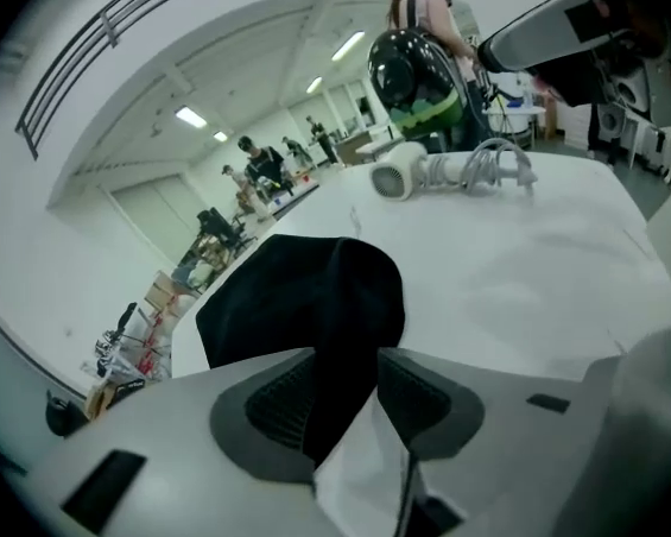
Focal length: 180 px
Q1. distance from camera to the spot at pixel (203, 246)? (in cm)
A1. 335.5 centimeters

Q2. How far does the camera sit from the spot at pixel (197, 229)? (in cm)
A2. 392.1 centimeters

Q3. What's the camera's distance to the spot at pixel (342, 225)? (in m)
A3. 0.309 meters

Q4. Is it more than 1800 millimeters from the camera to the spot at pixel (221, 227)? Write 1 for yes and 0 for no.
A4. 1

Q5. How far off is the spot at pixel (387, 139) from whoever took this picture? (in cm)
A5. 179.1 centimeters

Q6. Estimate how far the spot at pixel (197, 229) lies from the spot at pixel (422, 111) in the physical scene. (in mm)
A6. 5156 millimeters

